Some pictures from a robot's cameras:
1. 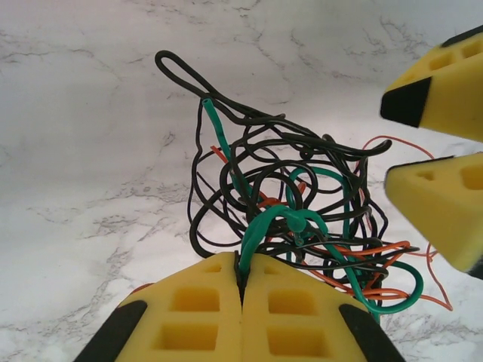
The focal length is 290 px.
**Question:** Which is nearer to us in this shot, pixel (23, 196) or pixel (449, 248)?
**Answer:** pixel (449, 248)

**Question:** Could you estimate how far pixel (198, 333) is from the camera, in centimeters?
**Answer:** 5.9

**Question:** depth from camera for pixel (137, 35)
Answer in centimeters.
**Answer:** 24.4

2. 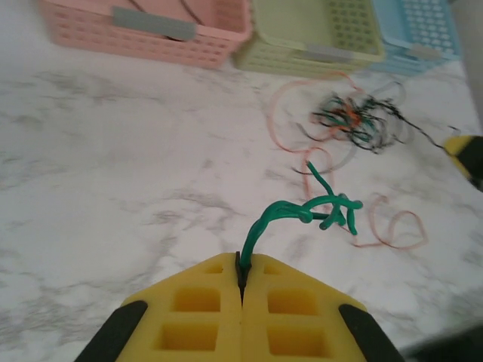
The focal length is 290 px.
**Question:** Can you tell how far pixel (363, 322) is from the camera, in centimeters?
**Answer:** 5.8

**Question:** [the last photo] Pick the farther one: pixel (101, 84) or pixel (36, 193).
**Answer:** pixel (101, 84)

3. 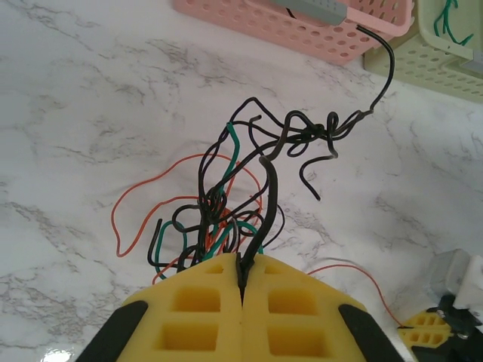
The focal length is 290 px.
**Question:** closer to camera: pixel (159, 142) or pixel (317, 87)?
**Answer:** pixel (159, 142)

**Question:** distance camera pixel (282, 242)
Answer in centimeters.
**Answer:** 28.3

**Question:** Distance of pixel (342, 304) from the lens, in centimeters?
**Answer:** 6.4

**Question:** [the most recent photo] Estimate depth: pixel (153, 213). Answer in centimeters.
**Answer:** 25.2

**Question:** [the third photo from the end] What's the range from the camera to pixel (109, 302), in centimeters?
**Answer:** 22.4

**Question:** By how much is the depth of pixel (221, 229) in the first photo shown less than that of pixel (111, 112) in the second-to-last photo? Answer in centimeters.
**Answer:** 8.0

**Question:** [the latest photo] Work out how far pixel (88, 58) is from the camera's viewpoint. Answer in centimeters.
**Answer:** 25.2

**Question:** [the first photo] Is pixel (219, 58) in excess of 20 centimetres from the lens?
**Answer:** Yes.

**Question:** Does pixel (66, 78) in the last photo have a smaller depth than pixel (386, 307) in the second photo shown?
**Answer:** Yes.

